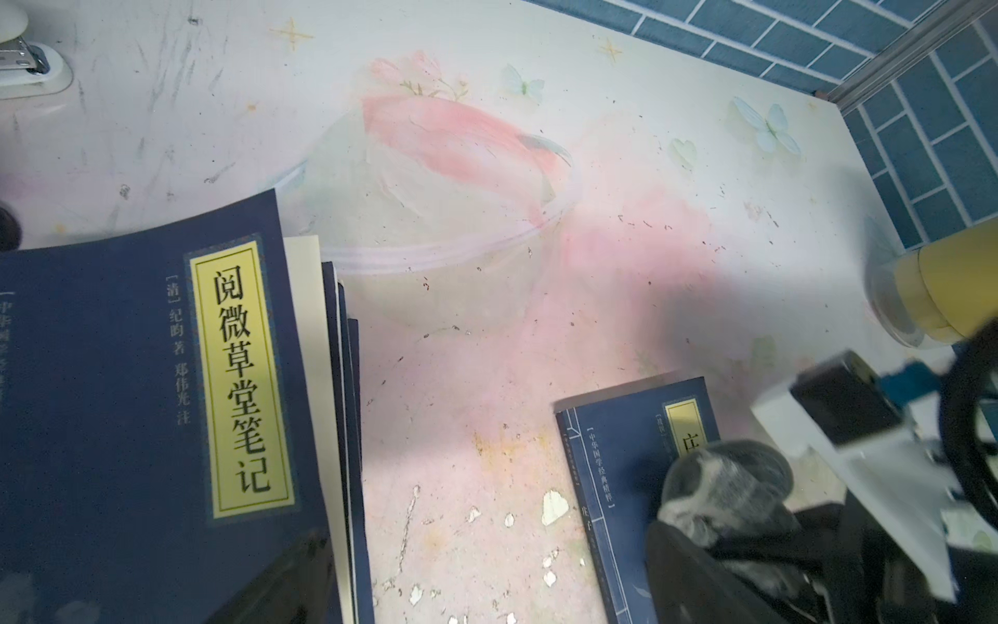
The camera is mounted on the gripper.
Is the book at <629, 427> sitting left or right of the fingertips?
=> Right!
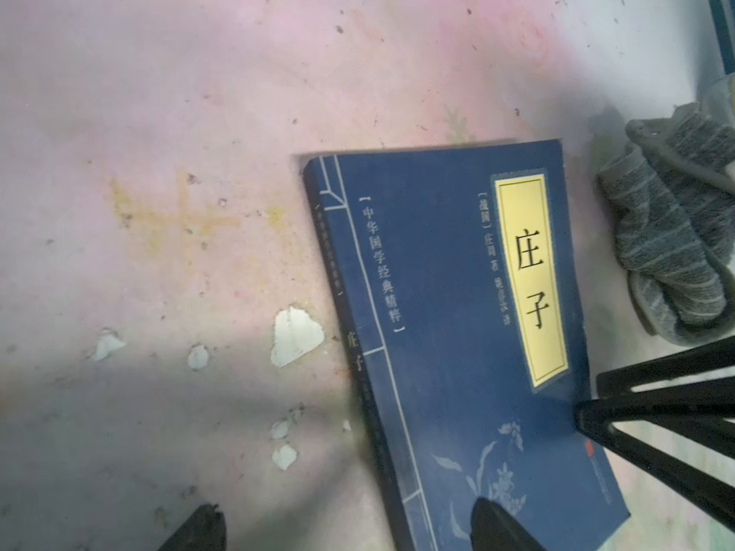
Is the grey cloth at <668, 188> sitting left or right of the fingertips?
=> Right!
